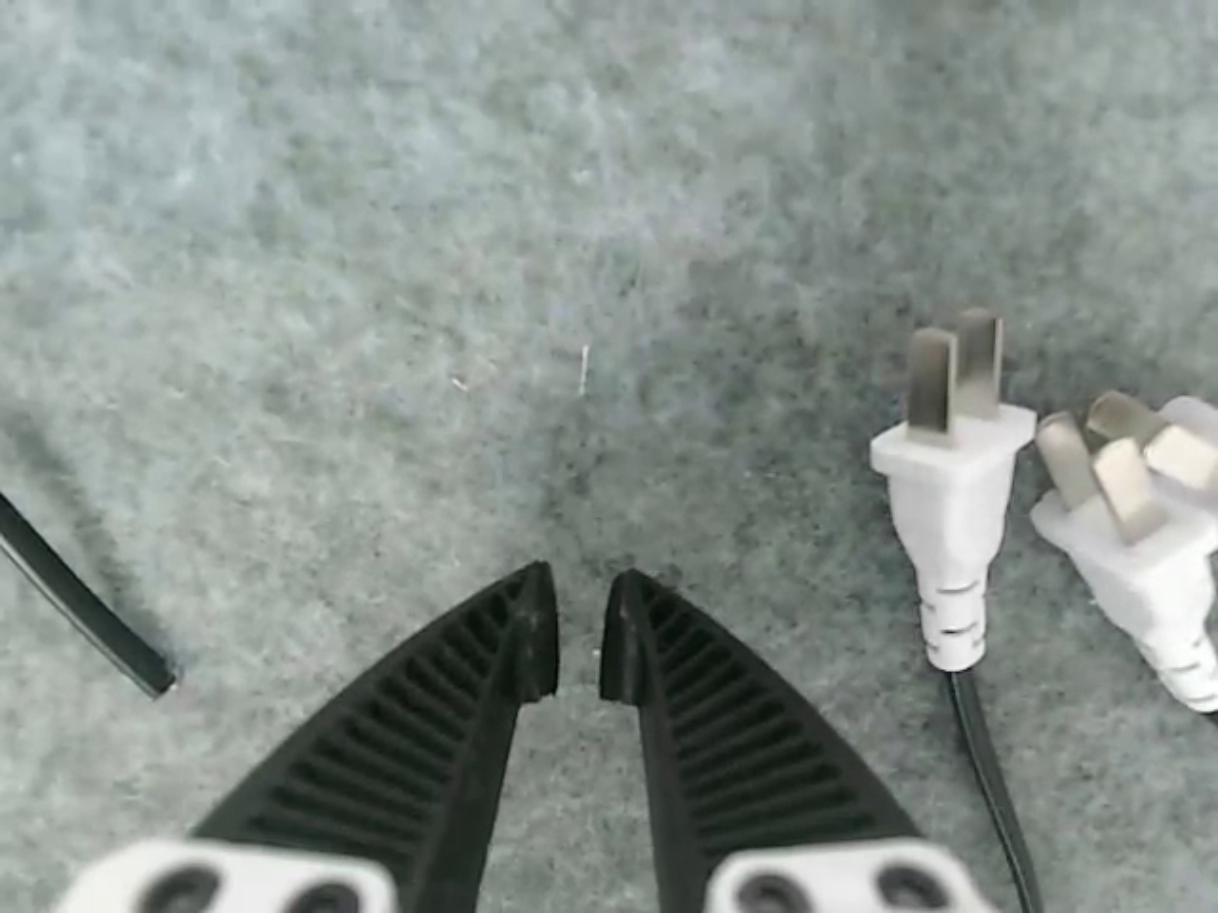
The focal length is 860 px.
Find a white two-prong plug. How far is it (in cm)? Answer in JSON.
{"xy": [944, 461], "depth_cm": 11.4}
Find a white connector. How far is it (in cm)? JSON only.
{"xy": [1139, 546], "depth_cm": 11.8}
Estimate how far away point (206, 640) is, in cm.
12.9
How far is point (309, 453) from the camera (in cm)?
12.6
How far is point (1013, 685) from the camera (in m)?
0.139
